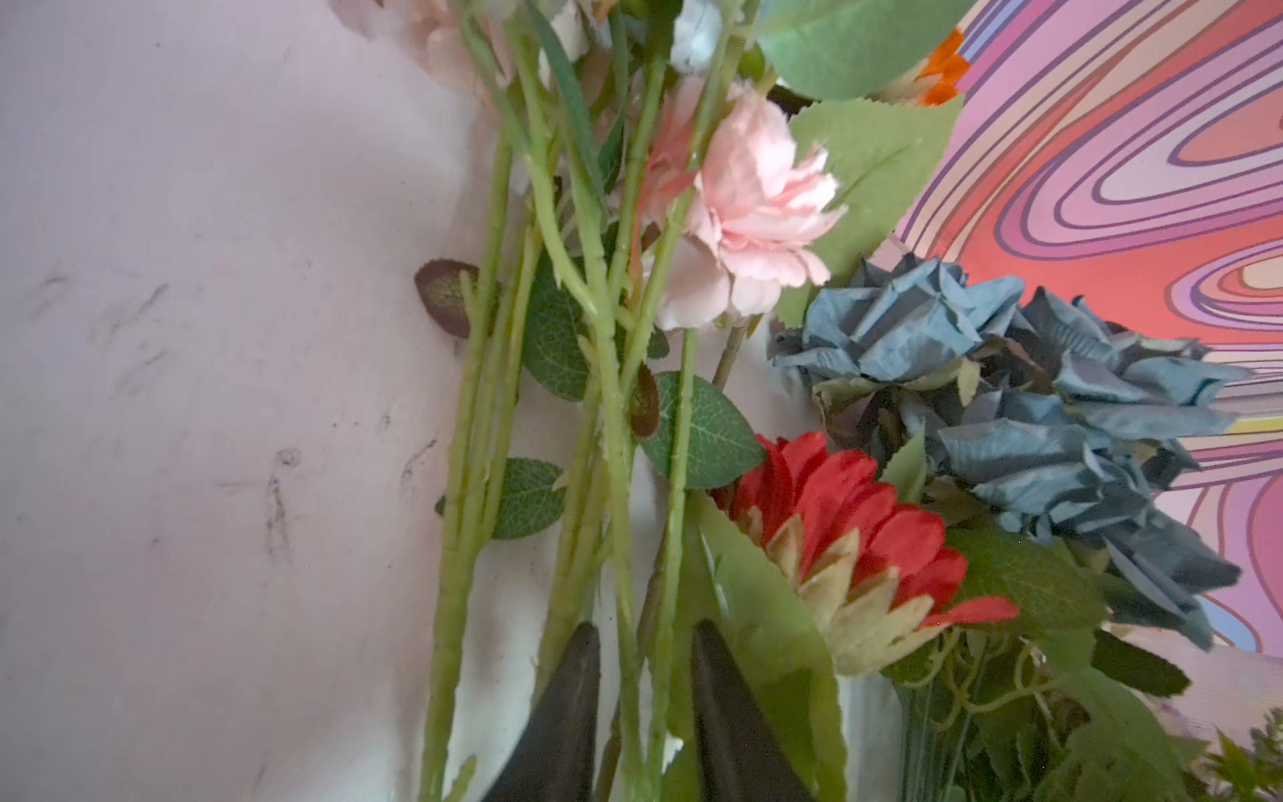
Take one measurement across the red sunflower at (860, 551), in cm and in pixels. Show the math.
Real span ≈ 3.8 cm
Edges: (803, 599), (915, 505)
Apparent span = √((915 − 803)² + (599 − 505)²) = 146 px
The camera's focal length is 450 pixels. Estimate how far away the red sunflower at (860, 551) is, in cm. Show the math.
Depth = focal length × real span / apparent span = 450 × 3.8 / 146 = 11.7 cm
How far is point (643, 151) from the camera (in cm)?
10.8
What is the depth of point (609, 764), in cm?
11.8
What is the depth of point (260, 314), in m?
0.097
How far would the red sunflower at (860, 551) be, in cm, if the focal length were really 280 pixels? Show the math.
Depth = focal length × real span / apparent span = 280 × 3.8 / 146 = 7.3 cm
